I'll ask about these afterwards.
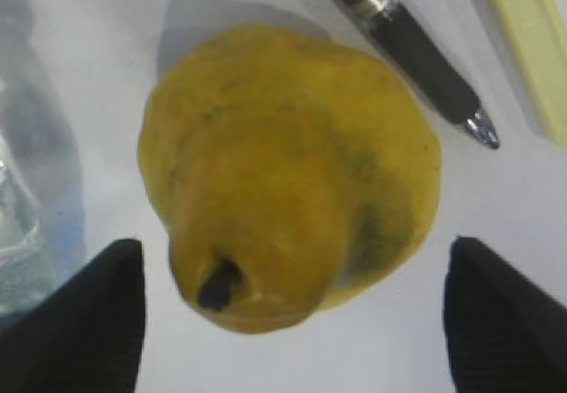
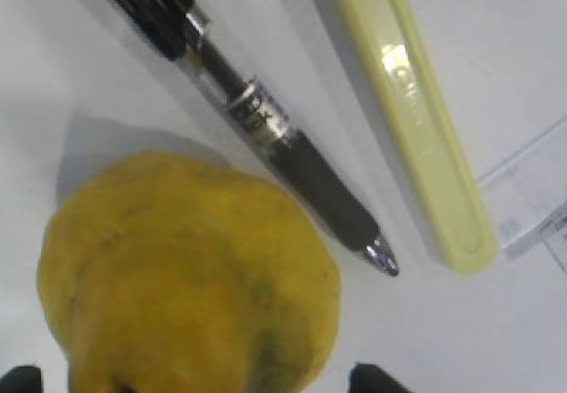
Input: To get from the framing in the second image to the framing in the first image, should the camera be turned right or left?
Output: left
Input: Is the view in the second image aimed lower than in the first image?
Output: no
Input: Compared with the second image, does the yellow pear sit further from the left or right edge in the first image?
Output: left
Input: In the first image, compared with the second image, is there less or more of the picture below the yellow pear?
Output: more
